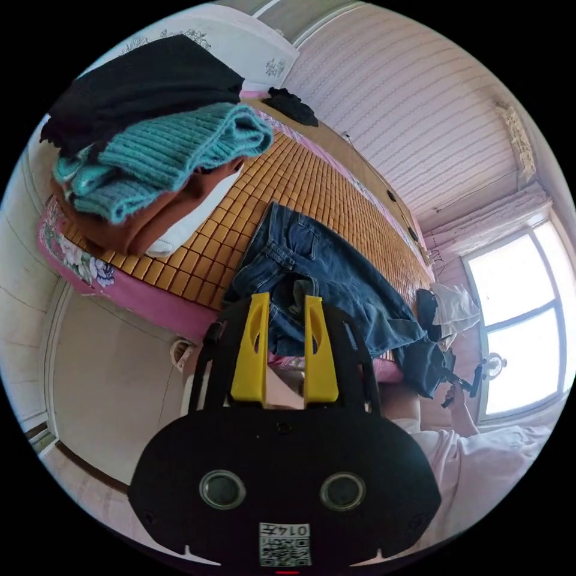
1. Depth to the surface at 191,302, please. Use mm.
267
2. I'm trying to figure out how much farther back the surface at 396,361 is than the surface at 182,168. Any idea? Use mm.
467
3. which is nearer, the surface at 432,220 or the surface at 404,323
surface at 404,323
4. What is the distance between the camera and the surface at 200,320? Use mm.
278
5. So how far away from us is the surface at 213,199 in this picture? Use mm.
281
